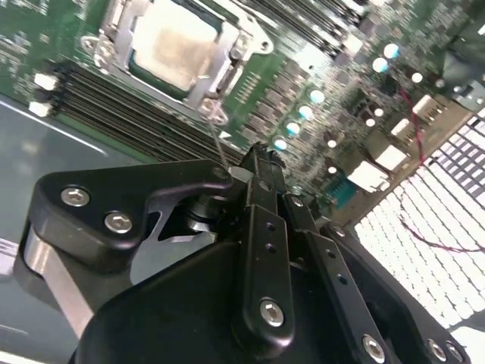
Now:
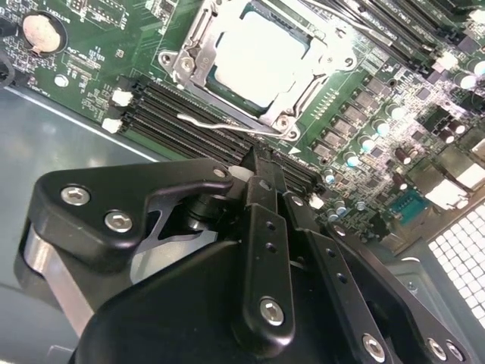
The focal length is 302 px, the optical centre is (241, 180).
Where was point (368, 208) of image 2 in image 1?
[305, 193]
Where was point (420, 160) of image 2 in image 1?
[349, 144]
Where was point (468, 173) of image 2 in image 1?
[386, 154]
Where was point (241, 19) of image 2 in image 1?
[152, 3]
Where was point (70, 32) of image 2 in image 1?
out of view
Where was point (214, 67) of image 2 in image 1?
[133, 51]
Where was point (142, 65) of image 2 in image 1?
[67, 50]
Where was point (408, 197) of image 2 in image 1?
[340, 181]
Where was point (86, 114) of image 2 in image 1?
[20, 98]
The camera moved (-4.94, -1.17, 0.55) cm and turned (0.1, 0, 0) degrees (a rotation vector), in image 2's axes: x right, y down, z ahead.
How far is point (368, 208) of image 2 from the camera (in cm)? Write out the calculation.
In image 1: (305, 193)
Lens distortion: small
Corrected for the turn = (305, 193) rotated by (-0.1, 0, 0) degrees = (305, 194)
Disparity in x = 305 − 368 = -63 px
Pixels from centre = 305 − 241 = 64 px
Depth = (focal length × move right − pixels from centre × move ahead) / disparity = (302 × (-4.94) − 64 × 0.55) / (-63) = (-1491.88 − 35.2) / (-63) = -1527.08 / (-63) = 24.2 cm
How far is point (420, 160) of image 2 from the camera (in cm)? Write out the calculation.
In image 1: (349, 144)
Lens distortion: small
Corrected for the turn = (349, 144) rotated by (-0.1, 0, 0) degrees = (349, 145)
Disparity in x = 349 − 420 = -71 px
Pixels from centre = 349 − 241 = 108 px
Depth = (focal length × move right − pixels from centre × move ahead) / disparity = (302 × (-4.94) − 108 × 0.55) / (-71) = (-1491.88 − 59.4) / (-71) = -1551.28 / (-71) = 21.8 cm
